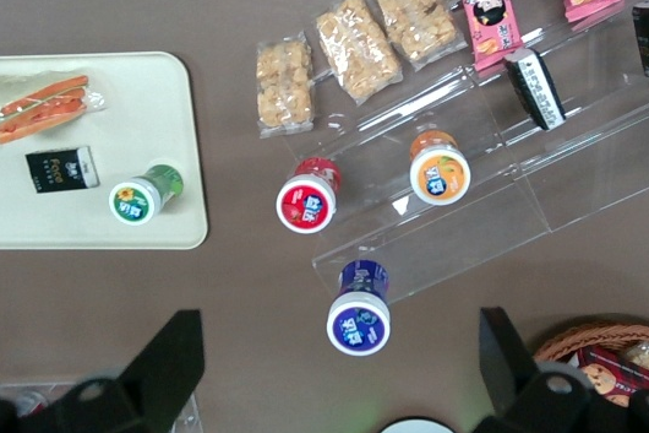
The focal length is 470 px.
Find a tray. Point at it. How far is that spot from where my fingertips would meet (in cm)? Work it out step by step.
Where the fingertips would meet: pixel (345, 312), depth ≈ 15.5 cm
Tray: pixel (145, 128), depth ≈ 61.1 cm
Forward = object depth - fingertip depth = 61.1 - 15.5 = 45.6 cm
Right of the fingertips ≈ -29.0 cm
Down from the fingertips ≈ -8.2 cm
Total distance = √(forward² + right² + down²) = √(45.6² + (-29.0)² + (-8.2)²) = 54.7 cm
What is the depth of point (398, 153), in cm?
60.3
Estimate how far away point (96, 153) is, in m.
0.624
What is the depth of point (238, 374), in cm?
70.4
